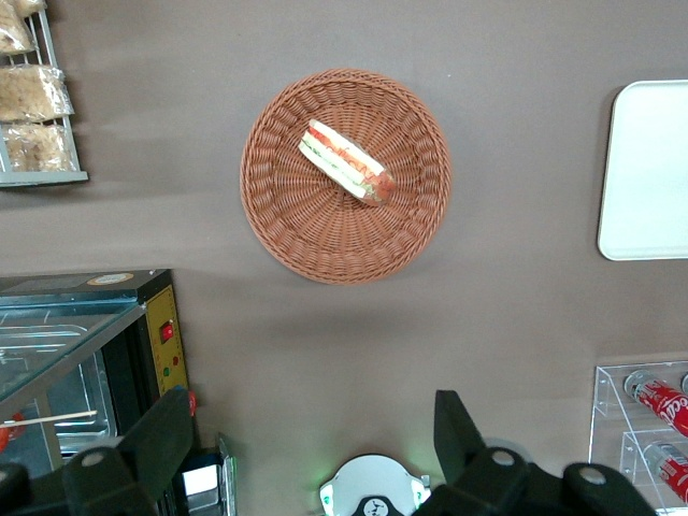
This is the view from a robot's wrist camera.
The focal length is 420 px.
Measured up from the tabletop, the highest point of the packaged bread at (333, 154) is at 13.2cm.
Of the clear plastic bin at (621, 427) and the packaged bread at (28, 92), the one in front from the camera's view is the packaged bread.
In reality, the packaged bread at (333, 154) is 4.9cm wide.
